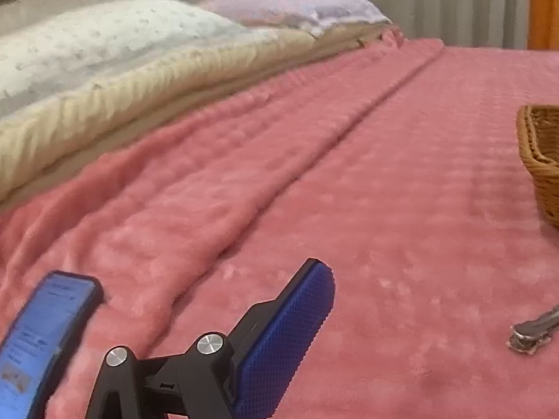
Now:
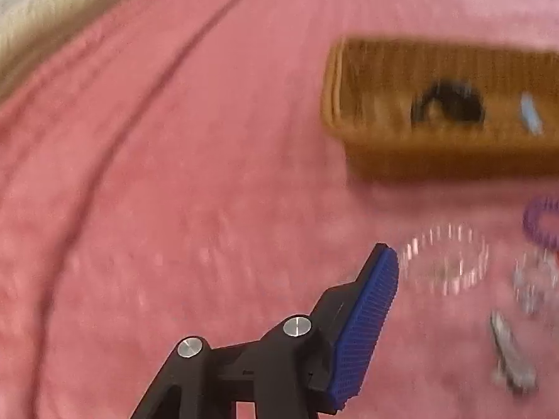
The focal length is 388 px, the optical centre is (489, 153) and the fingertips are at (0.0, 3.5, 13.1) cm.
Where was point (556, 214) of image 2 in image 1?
out of view
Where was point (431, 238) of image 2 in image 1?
out of view
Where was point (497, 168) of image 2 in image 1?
out of view
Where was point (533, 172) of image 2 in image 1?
out of view
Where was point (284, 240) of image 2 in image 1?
[477, 277]
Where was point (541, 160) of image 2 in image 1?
out of view
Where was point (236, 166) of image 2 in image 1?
[423, 211]
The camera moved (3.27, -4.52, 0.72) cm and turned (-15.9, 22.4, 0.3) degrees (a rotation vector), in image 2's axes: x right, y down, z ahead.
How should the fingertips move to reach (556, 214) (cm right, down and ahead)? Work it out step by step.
Match in image 1: out of view, so can't triangulate
Depth ≈ 30.9 cm
Right of the camera = (x − centre x) × depth / focal length = (556 − 489) × 30.9 / 388 = 5.3 cm
Down from the camera = (y − centre y) × depth / focal length = (214 − 153) × 30.9 / 388 = 4.9 cm
Offset = (right, down, depth) − fingertips = (5.3, 4.9, 30.9) − (0.0, 3.5, 13.1) = (5.3, 1.4, 17.8) cm
Between the fingers? no
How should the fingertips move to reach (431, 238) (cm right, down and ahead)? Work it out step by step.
Match in image 1: out of view, so can't triangulate
Depth ≈ 26.3 cm
Right of the camera ≈ -4.0 cm
Down from the camera ≈ 5.9 cm
Offset = (right, down, depth) − fingertips = (-4.0, 5.9, 26.3) − (0.0, 3.5, 13.1) = (-4.0, 2.4, 13.2) cm
Between the fingers? no
